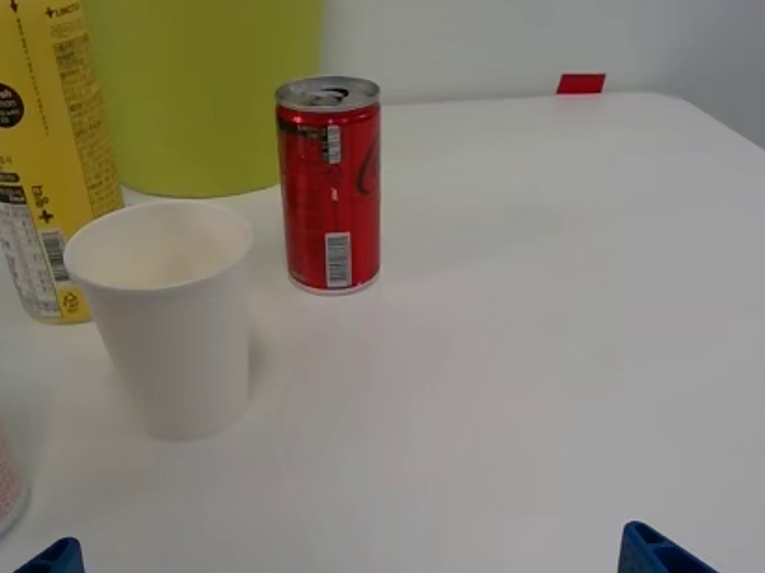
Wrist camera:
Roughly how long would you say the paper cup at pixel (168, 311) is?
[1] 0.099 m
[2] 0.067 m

[1]

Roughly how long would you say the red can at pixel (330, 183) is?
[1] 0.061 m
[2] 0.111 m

[2]

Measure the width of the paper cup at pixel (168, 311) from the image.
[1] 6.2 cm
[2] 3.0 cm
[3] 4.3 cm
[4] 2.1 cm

[1]

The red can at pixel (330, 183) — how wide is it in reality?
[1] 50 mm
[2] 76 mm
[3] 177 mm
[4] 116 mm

[1]

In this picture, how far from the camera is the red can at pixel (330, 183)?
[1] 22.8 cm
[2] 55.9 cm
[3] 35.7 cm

[3]

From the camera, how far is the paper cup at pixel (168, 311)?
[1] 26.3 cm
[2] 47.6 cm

[1]

